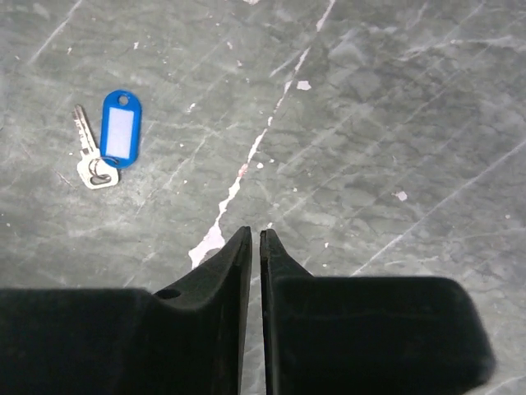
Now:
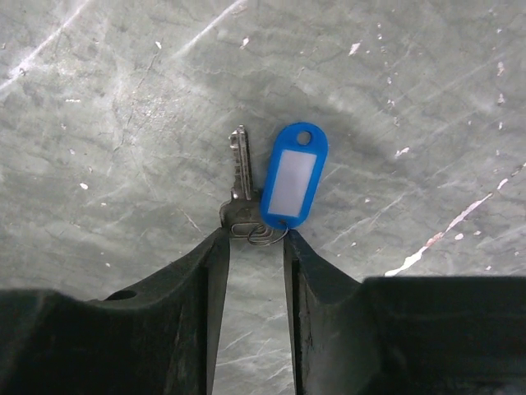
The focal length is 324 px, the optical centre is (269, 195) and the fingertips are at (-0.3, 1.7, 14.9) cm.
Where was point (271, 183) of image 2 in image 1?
[105, 133]
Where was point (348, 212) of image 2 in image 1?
[172, 156]
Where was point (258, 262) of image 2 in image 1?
[121, 207]
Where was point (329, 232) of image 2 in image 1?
[163, 174]
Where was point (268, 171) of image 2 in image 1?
[102, 126]
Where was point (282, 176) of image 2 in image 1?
[113, 128]
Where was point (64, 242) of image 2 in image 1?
out of view
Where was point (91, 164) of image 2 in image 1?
out of view
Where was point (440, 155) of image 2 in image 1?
[217, 105]
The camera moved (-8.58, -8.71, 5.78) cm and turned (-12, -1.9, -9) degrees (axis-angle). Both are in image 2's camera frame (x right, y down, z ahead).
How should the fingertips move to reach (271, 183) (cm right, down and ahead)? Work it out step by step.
In image 1: (105, 133)
Lens distortion: small
Without the rotation = (105, 133) rotated by (12, 1.9, 9) degrees = (125, 34)
Disparity in y = 34 − 183 = -149 px
Pixels from centre = 34 − 195 = -161 px
Depth = (focal length × move down − pixels from centre × move ahead) / disparity = (324 × (-8.71) − (-161) × 5.78) / (-149) = (-2822.04 − (-930.58)) / (-149) = -1891.46 / (-149) = 12.7 cm
Right of the camera = (x − centre x) × depth / focal length = (271 − 269) × 12.7 / 324 = 0.1 cm
Down from the camera = (y − centre y) × depth / focal length = (183 − 195) × 12.7 / 324 = -0.5 cm
Offset = (right, down, depth) − fingertips = (0.1, -0.5, 12.7) − (-0.3, 1.7, 14.9) = (0.4, -2.2, -2.2) cm
Would the fingertips close on that exact spot? no
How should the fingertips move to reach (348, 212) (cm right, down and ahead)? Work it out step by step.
In image 1: (172, 156)
Lens distortion: small
Without the rotation = (172, 156) rotated by (12, 1.9, 9) degrees = (192, 70)
Disparity in x = 192 − 348 = -156 px
Pixels from centre = 192 − 269 = -77 px
Depth = (focal length × move right − pixels from centre × move ahead) / disparity = (324 × (-8.58) − (-77) × 5.78) / (-156) = (-2779.92 − (-445.06)) / (-156) = -2334.86 / (-156) = 15.0 cm
Right of the camera = (x − centre x) × depth / focal length = (348 − 269) × 15.0 / 324 = 3.7 cm
Down from the camera = (y − centre y) × depth / focal length = (212 − 195) × 15.0 / 324 = 0.8 cm
Offset = (right, down, depth) − fingertips = (3.7, 0.8, 15.0) − (-0.3, 1.7, 14.9) = (4.0, -0.9, 0.1) cm
Would the fingertips close on that exact spot? maybe
